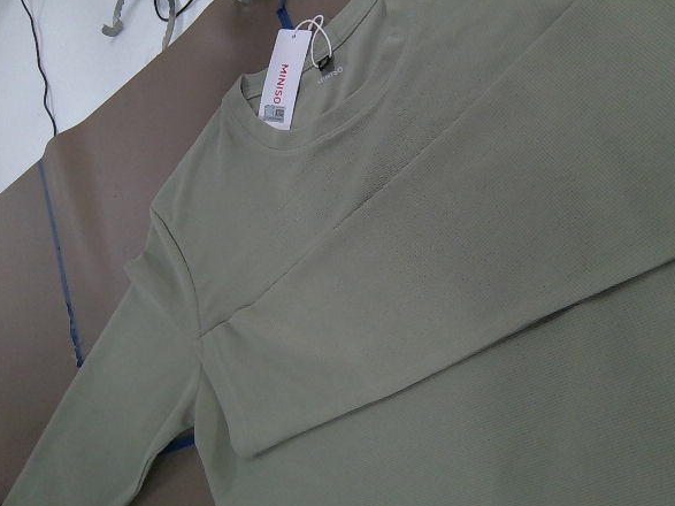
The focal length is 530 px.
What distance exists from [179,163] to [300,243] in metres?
0.181

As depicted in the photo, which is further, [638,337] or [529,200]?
[529,200]

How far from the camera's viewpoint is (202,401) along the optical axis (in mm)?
516

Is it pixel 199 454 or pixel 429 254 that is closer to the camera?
pixel 429 254

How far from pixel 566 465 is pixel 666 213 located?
174mm

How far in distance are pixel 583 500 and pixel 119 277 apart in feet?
1.636

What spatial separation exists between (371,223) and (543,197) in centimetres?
13.4

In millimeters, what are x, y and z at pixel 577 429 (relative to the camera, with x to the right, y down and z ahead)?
(157, 116, 346)

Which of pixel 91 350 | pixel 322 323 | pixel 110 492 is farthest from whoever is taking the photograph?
pixel 91 350

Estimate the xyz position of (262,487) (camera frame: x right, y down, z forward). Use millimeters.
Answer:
(-67, 209, 475)

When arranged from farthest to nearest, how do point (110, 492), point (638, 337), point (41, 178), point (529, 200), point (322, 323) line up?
point (41, 178) → point (110, 492) → point (322, 323) → point (529, 200) → point (638, 337)

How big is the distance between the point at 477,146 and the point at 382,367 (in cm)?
18.4

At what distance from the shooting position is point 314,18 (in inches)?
18.97

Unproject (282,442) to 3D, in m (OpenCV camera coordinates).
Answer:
(-0.048, 0.166, 0.467)

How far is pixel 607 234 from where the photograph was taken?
1.117 ft

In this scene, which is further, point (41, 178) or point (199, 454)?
point (41, 178)

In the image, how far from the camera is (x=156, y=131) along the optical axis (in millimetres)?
584

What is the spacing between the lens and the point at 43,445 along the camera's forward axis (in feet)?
2.128

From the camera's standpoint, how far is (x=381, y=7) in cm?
44.7

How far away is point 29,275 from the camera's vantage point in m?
0.693

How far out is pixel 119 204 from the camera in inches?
23.98

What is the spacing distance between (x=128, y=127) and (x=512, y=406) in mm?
501

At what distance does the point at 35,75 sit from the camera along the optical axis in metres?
0.911
